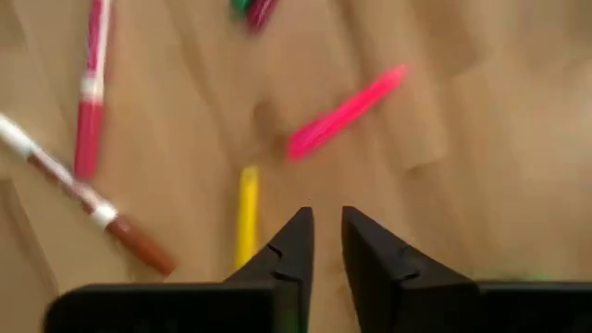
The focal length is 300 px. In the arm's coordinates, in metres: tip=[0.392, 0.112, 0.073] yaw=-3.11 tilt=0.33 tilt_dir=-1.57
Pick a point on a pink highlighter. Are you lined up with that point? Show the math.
Pink highlighter: pixel (324, 129)
Where the gripper would land: (317, 192)
Error right in the picture ≈ 0.003 m
Error up in the picture ≈ 0.040 m
Picture right, in the arm's axes = (cos(yaw), sin(yaw)) = (cos(-3.11), sin(-3.11)) = (-1.000, -0.032)
Picture up, in the arm's axes = (-sin(yaw), cos(yaw)) = (0.032, -1.000)
Move = error right · picture right + error up · picture up = 0.003 · (-1.000, -0.032) + 0.040 · (0.032, -1.000) = (-0.002, -0.040) m
Target = tip + move = (0.392, 0.112) + (-0.002, -0.040) = (0.390, 0.072) m
Length of the move = √((-0.002)² + (-0.040)²) = 0.040 m
Lined up (within 0.02 m)? 0.040 ≥ 0.02, so no
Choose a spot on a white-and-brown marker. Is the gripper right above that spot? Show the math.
White-and-brown marker: pixel (97, 207)
Where the gripper would land: (317, 192)
Error right in the picture ≈ -0.129 m
Error up in the picture ≈ -0.007 m
Picture right, in the arm's axes = (cos(yaw), sin(yaw)) = (cos(-3.11), sin(-3.11)) = (-1.000, -0.032)
Picture up, in the arm's axes = (-sin(yaw), cos(yaw)) = (0.032, -1.000)
Move = error right · picture right + error up · picture up = -0.129 · (-1.000, -0.032) + (-0.007) · (0.032, -1.000) = (0.129, 0.011) m
Target = tip + move = (0.392, 0.112) + (0.129, 0.011) = (0.521, 0.123) m
Length of the move = √(0.129² + 0.011²) = 0.129 m
Lined up (within 0.02 m)? 0.129 ≥ 0.02, so no
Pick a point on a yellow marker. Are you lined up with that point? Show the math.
Yellow marker: pixel (250, 177)
Where the gripper would land: (317, 192)
Error right in the picture ≈ -0.042 m
Error up in the picture ≈ 0.010 m
Picture right, in the arm's axes = (cos(yaw), sin(yaw)) = (cos(-3.11), sin(-3.11)) = (-1.000, -0.032)
Picture up, in the arm's axes = (-sin(yaw), cos(yaw)) = (0.032, -1.000)
Move = error right · picture right + error up · picture up = -0.042 · (-1.000, -0.032) + 0.010 · (0.032, -1.000) = (0.042, -0.009) m
Target = tip + move = (0.392, 0.112) + (0.042, -0.009) = (0.434, 0.103) m
Length of the move = √(0.042² + (-0.009)²) = 0.043 m
Lined up (within 0.02 m)? 0.043 ≥ 0.02, so no
